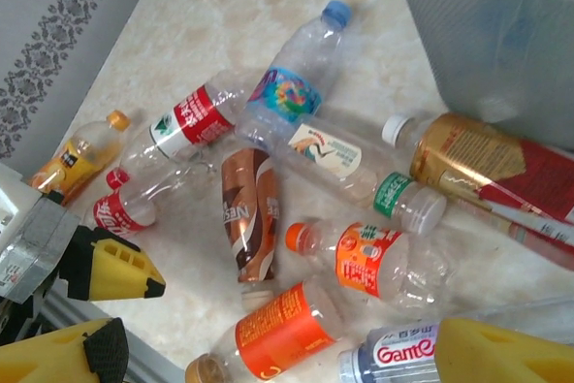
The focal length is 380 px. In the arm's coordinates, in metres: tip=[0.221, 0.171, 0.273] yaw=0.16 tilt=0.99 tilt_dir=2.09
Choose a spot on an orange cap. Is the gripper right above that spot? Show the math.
Orange cap: pixel (292, 237)
Going straight down, the gripper lands at: (422, 359)
Gap right in the picture ≈ -0.106 m
Gap up in the picture ≈ 0.112 m
Picture right, in the arm's axes = (cos(yaw), sin(yaw)) = (cos(0.16), sin(0.16)) = (0.987, 0.159)
Picture up, in the arm's axes = (-sin(yaw), cos(yaw)) = (-0.159, 0.987)
Move = gap right * picture right + gap up * picture up = -0.106 * (0.987, 0.159) + 0.112 * (-0.159, 0.987) = (-0.122, 0.094) m
Target = tip + move = (0.221, 0.171) + (-0.122, 0.094) = (0.099, 0.265) m
Distance to move = sqrt((-0.122)^2 + 0.094^2) = 0.154 m
Lined up (within 0.02 m)? 0.154 >= 0.02, so no
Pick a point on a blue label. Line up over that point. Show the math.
Blue label: pixel (283, 92)
Going straight down, the gripper lands at: (422, 359)
Gap right in the picture ≈ -0.095 m
Gap up in the picture ≈ 0.253 m
Picture right, in the arm's axes = (cos(yaw), sin(yaw)) = (cos(0.16), sin(0.16)) = (0.987, 0.159)
Picture up, in the arm's axes = (-sin(yaw), cos(yaw)) = (-0.159, 0.987)
Move = gap right * picture right + gap up * picture up = -0.095 * (0.987, 0.159) + 0.253 * (-0.159, 0.987) = (-0.134, 0.235) m
Target = tip + move = (0.221, 0.171) + (-0.134, 0.235) = (0.087, 0.406) m
Distance to move = sqrt((-0.134)^2 + 0.235^2) = 0.271 m
Already lined up (within 0.02 m)? 0.271 >= 0.02, so no
